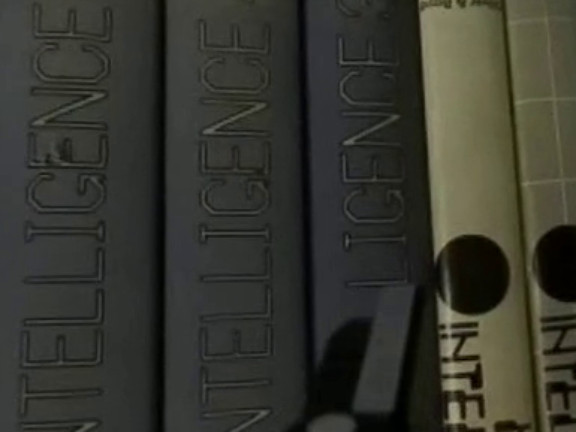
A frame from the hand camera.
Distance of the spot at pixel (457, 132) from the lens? Its depth is about 11.9 in.
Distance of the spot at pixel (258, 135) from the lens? Its depth is about 11.6 in.
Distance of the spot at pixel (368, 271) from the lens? Its depth is about 11.6 in.
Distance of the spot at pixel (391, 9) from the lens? Its depth is about 11.9 in.
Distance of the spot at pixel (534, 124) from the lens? Its depth is about 12.0 in.
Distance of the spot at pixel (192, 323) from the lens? Its depth is about 11.3 in.
